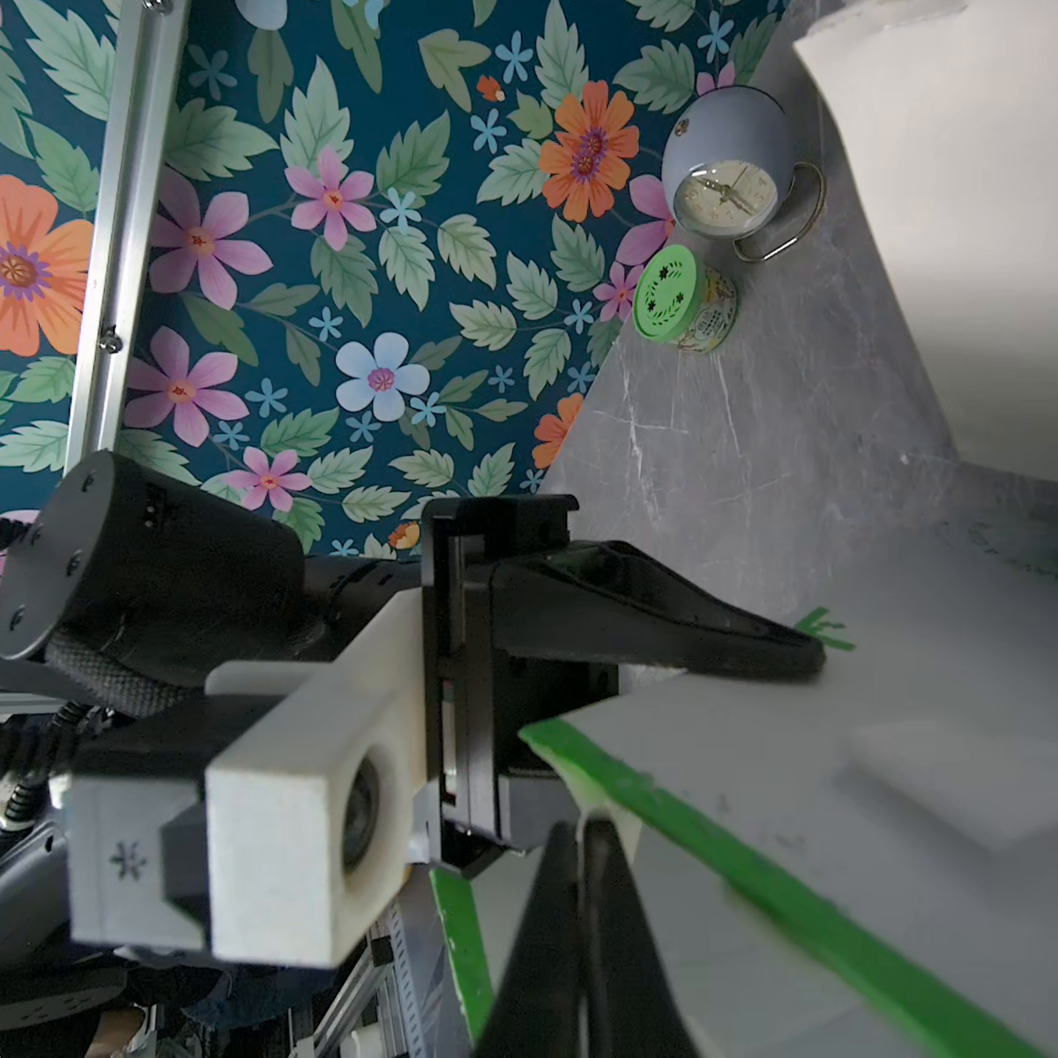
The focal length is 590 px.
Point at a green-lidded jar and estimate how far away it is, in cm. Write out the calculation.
Pixel: (683, 299)
Endpoints: (640, 281), (734, 321)
Size in the image = √((734 − 640)² + (321 − 281)²) = 102 px
True size ≈ 8.0 cm
Depth = focal length × true size ÷ size in the image = 590 × 8.0 ÷ 102 = 46.3 cm
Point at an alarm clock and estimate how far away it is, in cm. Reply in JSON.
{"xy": [730, 152], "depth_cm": 37.6}
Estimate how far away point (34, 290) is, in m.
0.44
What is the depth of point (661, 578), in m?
0.18
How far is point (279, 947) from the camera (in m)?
0.09
